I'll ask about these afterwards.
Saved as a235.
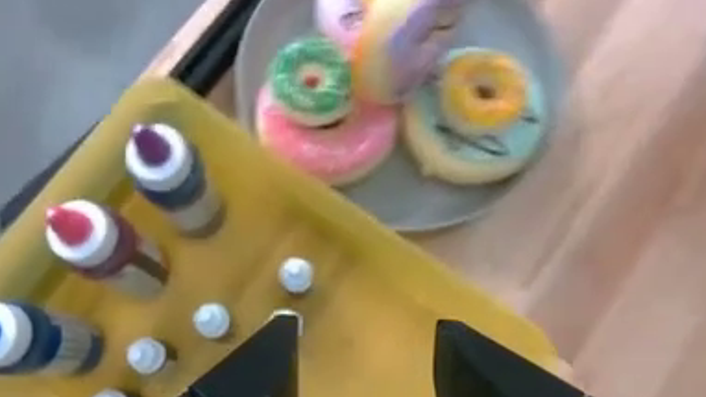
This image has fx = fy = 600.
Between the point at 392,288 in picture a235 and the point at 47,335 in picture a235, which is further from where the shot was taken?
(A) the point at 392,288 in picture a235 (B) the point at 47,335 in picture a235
(A)

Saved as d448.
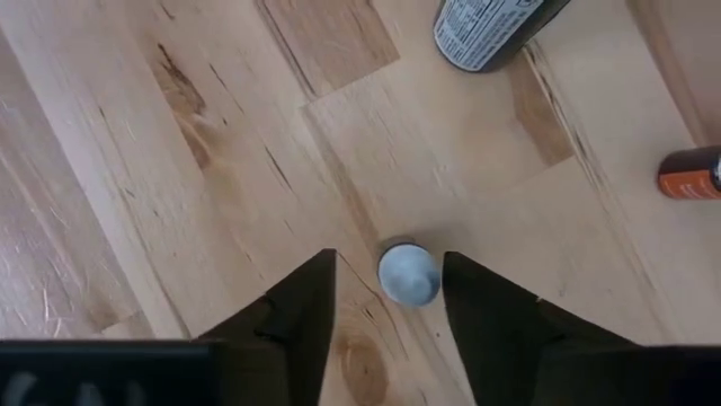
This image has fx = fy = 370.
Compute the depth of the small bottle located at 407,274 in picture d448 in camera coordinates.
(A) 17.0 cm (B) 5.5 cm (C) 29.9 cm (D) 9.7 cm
(D)

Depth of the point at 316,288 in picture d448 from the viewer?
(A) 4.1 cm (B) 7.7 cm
(B)

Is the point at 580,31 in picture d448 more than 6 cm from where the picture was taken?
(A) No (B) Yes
(B)

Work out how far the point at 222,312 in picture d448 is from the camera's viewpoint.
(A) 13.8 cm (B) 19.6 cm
(A)

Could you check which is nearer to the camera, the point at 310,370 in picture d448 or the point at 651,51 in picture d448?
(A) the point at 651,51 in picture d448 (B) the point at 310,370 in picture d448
(B)

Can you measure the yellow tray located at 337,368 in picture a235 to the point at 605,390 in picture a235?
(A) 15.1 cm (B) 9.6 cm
(A)

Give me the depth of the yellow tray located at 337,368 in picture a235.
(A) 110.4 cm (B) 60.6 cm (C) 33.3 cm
(C)

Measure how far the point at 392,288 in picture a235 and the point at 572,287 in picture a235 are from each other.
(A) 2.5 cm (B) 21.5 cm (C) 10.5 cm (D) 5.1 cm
(C)

